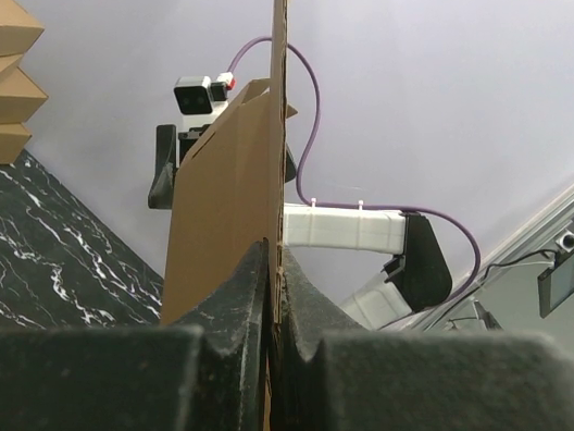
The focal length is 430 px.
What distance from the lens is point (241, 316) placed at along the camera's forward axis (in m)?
0.08

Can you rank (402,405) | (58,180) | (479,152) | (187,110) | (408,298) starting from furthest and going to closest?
(479,152) → (58,180) → (408,298) → (187,110) → (402,405)

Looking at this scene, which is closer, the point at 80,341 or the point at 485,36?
the point at 80,341

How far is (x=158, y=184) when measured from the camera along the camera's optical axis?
44.8 centimetres

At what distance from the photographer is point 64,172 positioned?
2.672 feet

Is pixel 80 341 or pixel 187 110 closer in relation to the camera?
pixel 80 341

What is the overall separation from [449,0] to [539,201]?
0.44 m

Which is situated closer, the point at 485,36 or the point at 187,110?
the point at 187,110

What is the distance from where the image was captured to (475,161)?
0.85 metres

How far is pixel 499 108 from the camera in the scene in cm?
82.8

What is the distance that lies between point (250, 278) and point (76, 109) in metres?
0.84

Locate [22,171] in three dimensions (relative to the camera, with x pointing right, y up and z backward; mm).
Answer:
(-454, 75, -712)

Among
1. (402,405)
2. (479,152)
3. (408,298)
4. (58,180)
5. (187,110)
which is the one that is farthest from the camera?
(479,152)

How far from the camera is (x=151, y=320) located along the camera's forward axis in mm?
707

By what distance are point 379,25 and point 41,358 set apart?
0.86 metres

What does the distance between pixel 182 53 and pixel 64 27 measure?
22.7cm

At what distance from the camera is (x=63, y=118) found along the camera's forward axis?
0.81 meters

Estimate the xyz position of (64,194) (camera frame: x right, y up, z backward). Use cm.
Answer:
(-40.8, 3.9, -76.7)

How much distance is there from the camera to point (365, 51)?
79.6cm

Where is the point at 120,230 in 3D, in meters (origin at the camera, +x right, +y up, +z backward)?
(-0.330, -0.029, -0.835)

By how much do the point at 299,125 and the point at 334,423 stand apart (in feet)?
2.68

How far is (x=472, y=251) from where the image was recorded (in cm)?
90.2

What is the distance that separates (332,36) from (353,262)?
451 millimetres
